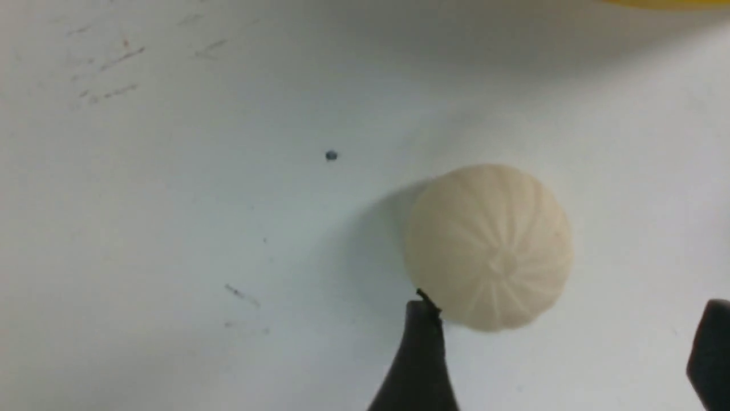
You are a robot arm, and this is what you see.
please estimate depth for point (656, 345)
Measure in inches. Round it.
approximately 8 in

How far is point (454, 65) to point (21, 40) (inches)? Round it.
approximately 6 in

Distance of point (21, 40) from the lens (inches)? Round it.
approximately 7 in

I want to know how far point (387, 156) is from the camera. Measure in inches. Round it.
approximately 7 in

Estimate, in the real 3D scene, the distance from point (387, 156) to point (181, 168). Measure in inches. Round it.
approximately 3 in

Work out how far point (633, 71) is from the camera's viewpoint. Measure in inches. Round it.
approximately 7 in

